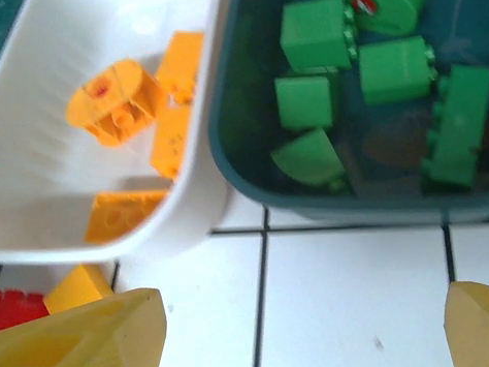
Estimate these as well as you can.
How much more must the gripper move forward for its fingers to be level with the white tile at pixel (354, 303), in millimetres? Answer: That'd be 85 mm.
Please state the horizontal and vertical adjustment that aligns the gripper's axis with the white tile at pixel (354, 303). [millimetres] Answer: To line the gripper up with the white tile at pixel (354, 303) in its own frame, it should move 29 mm to the right and 87 mm down.
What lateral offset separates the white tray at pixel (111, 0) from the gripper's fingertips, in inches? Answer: Just about 6.1 in to the left.
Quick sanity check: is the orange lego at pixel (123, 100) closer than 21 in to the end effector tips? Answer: Yes
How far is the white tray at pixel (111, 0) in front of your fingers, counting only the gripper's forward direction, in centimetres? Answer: Around 29.5 cm to go.
